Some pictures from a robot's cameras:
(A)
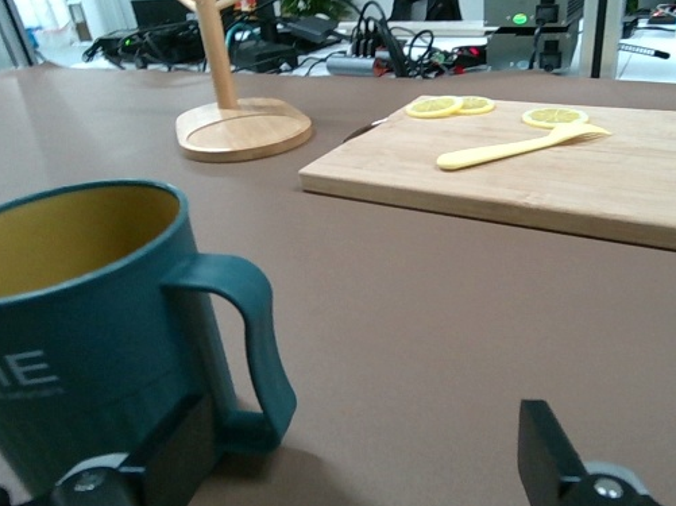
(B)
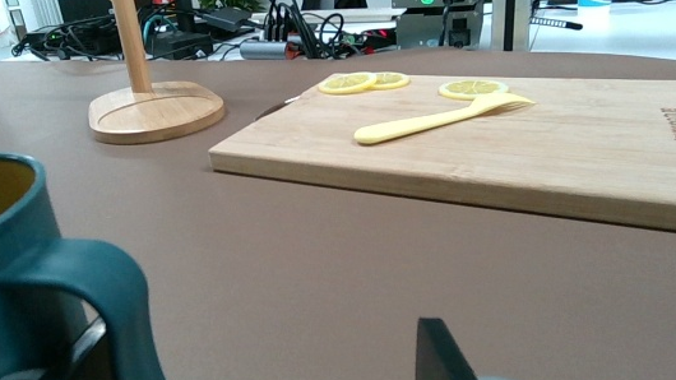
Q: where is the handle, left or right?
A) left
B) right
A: A)
